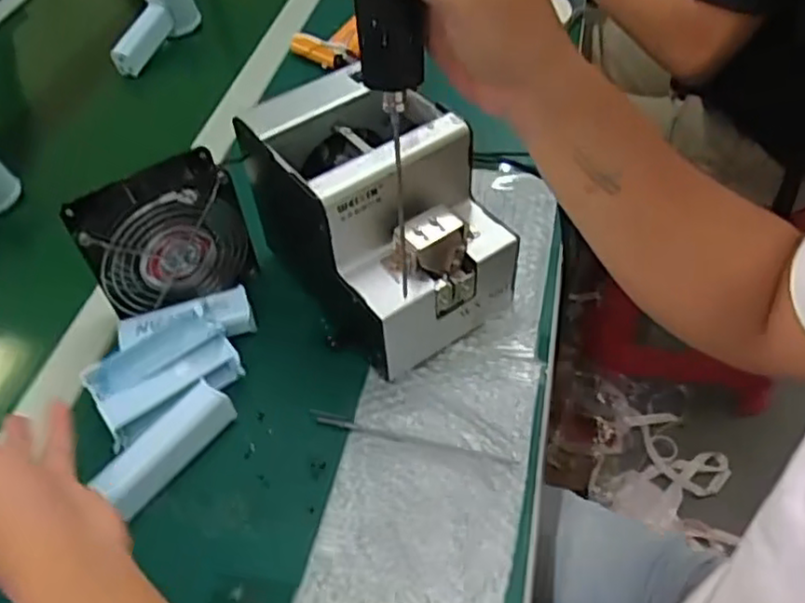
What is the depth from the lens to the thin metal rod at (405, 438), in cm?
48.2
